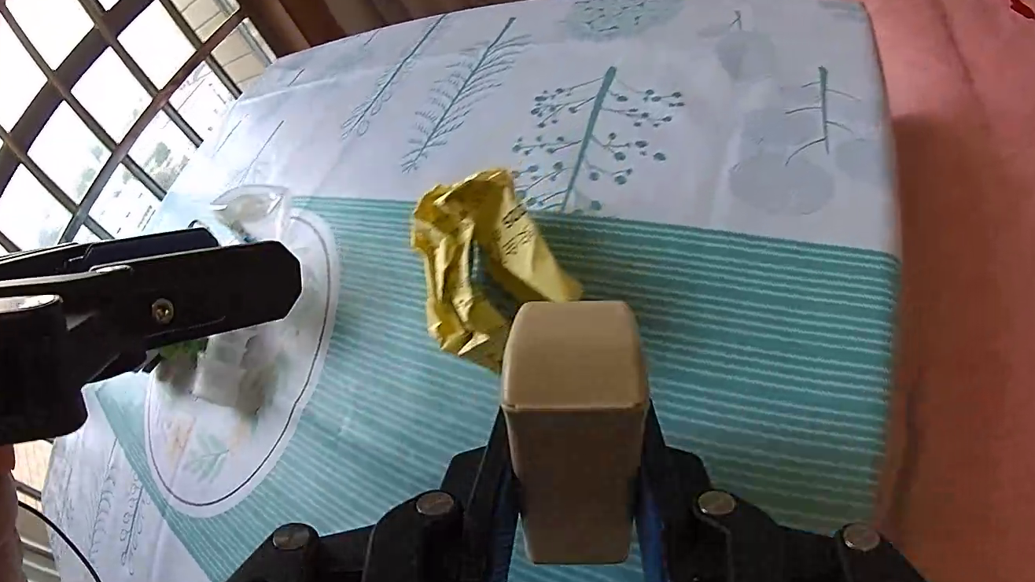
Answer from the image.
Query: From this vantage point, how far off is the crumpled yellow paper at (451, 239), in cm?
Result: 15.8
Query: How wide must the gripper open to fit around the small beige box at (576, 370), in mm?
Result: 25
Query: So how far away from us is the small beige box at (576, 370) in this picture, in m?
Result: 0.087
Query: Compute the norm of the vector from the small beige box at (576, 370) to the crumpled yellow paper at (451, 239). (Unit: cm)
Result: 8.8
